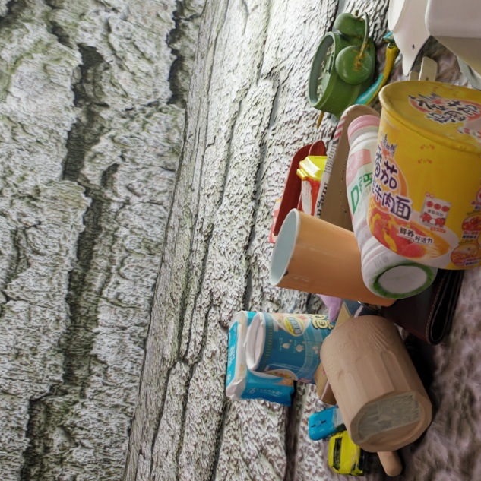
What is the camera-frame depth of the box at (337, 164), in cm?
78.8
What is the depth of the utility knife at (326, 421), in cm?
78.8
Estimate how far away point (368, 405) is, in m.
0.627
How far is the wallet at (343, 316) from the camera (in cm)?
76.5
